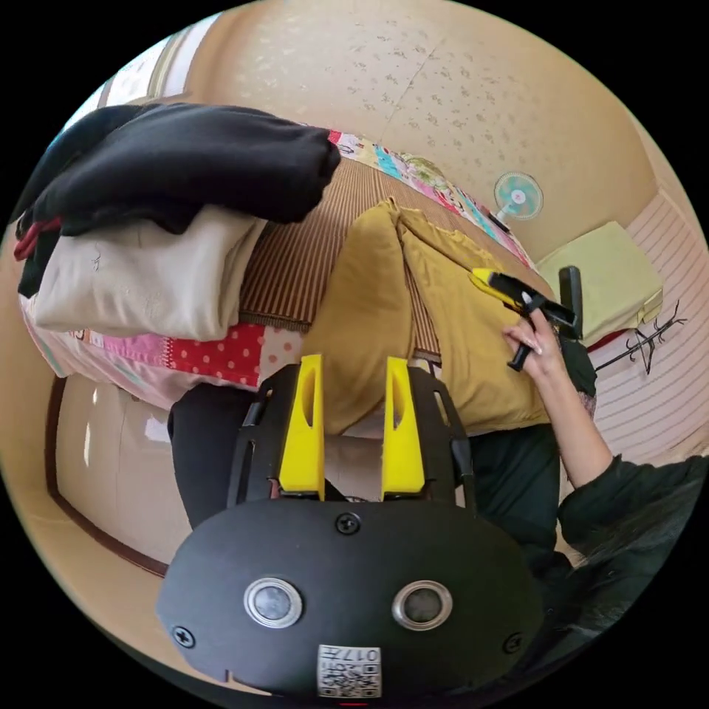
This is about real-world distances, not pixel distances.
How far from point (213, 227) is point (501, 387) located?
1.505 ft

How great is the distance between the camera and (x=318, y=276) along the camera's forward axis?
0.273 metres

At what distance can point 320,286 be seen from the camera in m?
0.266

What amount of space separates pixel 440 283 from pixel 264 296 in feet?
1.064

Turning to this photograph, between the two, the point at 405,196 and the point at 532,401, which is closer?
the point at 532,401

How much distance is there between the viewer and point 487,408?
33.0cm

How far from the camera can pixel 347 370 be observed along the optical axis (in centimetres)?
22.3

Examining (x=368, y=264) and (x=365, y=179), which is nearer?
(x=368, y=264)

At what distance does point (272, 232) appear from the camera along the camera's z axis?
0.282m

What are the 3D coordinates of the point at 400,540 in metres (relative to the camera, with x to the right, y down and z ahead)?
(0.011, 0.046, 0.041)

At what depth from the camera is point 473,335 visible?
1.144 ft

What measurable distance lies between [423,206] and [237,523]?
909 millimetres

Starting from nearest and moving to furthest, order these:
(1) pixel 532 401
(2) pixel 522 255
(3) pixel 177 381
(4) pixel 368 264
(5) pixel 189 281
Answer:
(5) pixel 189 281
(3) pixel 177 381
(4) pixel 368 264
(1) pixel 532 401
(2) pixel 522 255

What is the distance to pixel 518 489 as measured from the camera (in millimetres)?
321

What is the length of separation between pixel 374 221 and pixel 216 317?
1.186 feet

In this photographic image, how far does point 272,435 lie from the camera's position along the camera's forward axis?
7.4 centimetres

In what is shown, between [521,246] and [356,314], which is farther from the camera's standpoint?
[521,246]

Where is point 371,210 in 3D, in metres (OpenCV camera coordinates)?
(0.031, -0.324, 0.375)

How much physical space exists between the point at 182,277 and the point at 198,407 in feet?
0.506

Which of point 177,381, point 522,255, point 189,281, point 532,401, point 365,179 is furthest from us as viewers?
point 522,255

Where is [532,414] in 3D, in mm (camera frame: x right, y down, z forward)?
(431, 129, 394)

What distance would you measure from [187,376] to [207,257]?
0.159m

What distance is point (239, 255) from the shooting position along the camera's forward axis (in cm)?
15.3
